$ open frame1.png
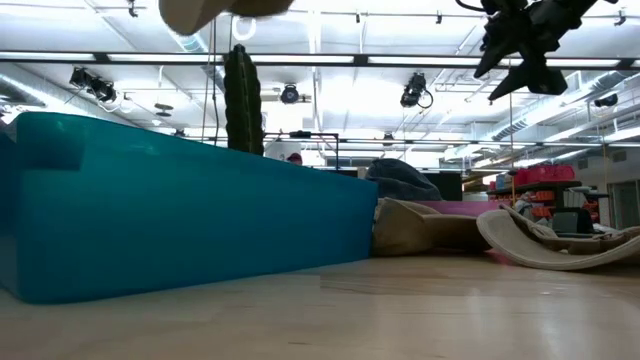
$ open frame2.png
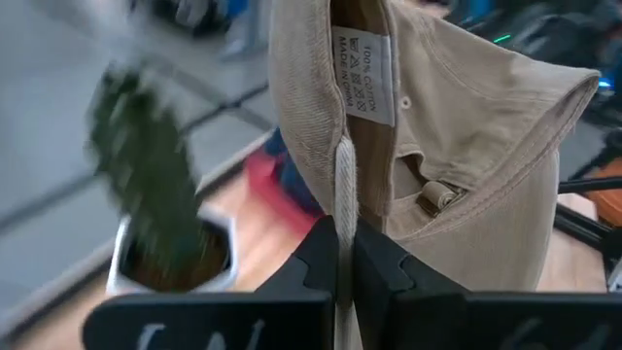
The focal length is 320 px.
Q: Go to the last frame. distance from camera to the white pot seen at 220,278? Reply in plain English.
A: Somewhere near 34.8 cm.
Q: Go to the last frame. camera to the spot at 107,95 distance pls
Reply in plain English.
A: About 17.6 cm.
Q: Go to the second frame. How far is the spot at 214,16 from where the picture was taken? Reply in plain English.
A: 313.5 cm, roughly.
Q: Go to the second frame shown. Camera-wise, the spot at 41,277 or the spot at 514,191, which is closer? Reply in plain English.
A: The spot at 514,191 is in front.
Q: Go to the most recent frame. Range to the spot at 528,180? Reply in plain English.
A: The camera is 16.7 cm from the spot at 528,180.
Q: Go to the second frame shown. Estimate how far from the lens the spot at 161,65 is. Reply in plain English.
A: Depth: 259.9 cm.
